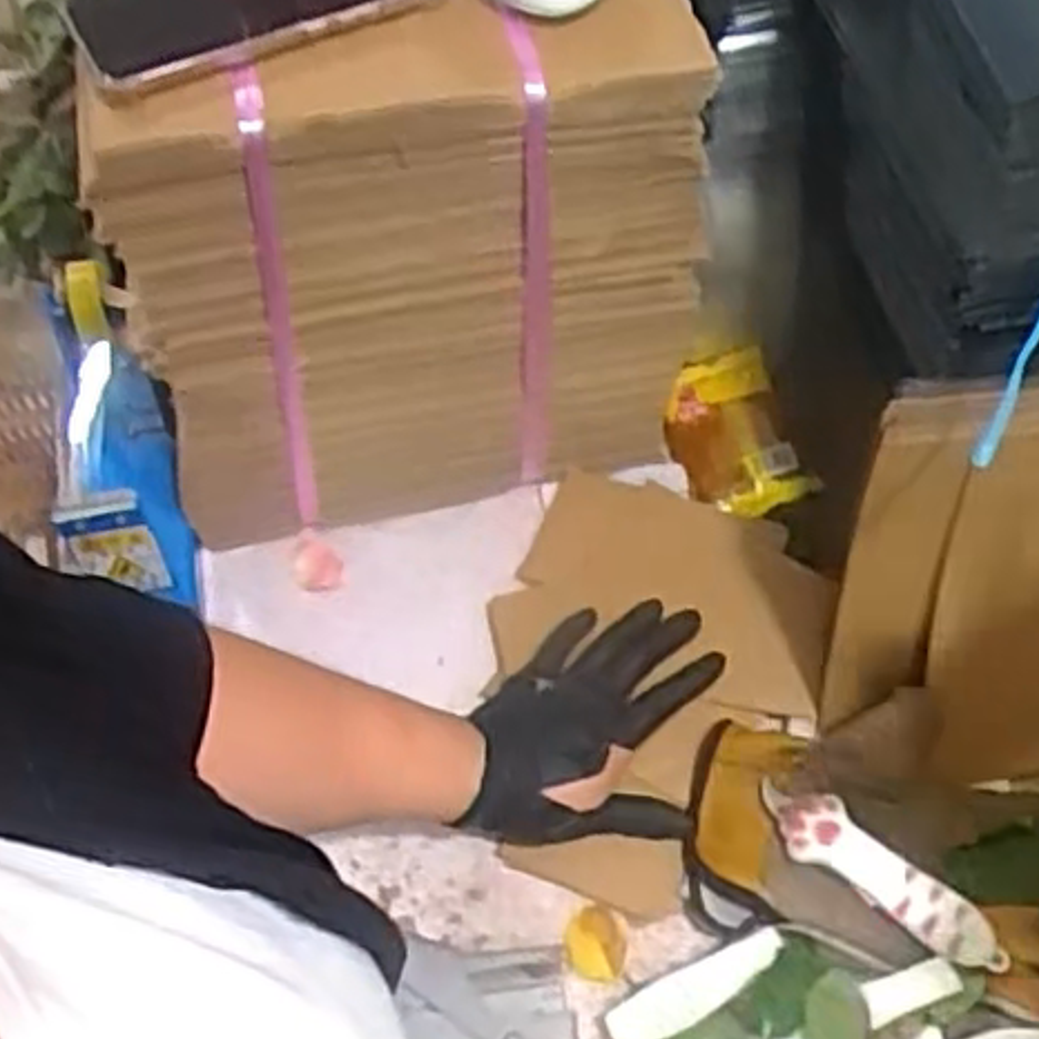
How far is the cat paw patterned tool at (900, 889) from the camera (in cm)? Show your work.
Edge pixels: (763, 795), (1008, 957)
Physical size parallel to the image plane ≈ 14.2 cm
Size in pixels = √((1008 - 763)² + (957 - 795)²) = 294 px
Focal length ≈ 1320 px
Depth = focal length × physical size / size in pixels = 1320 × 14.2 / 294 = 63.8 cm
